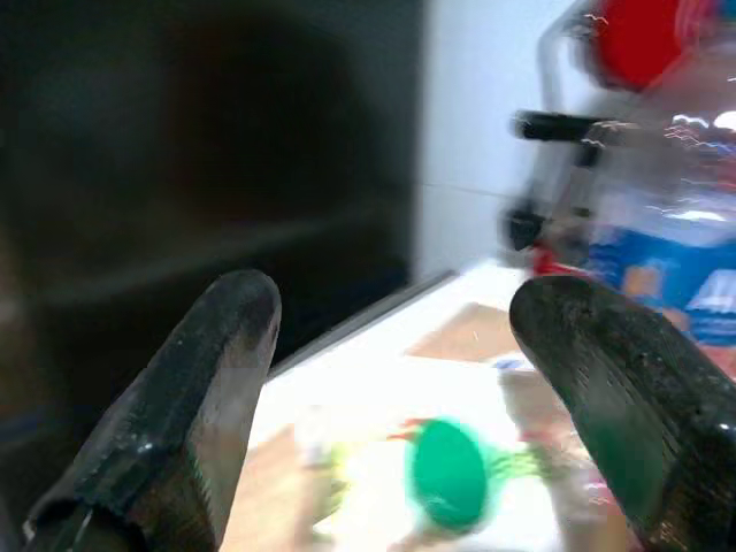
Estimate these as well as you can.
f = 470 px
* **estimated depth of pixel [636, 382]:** 6 cm
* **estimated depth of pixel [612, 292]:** 8 cm
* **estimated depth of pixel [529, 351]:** 9 cm
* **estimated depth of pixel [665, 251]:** 15 cm
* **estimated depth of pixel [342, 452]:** 22 cm
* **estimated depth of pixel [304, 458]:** 22 cm
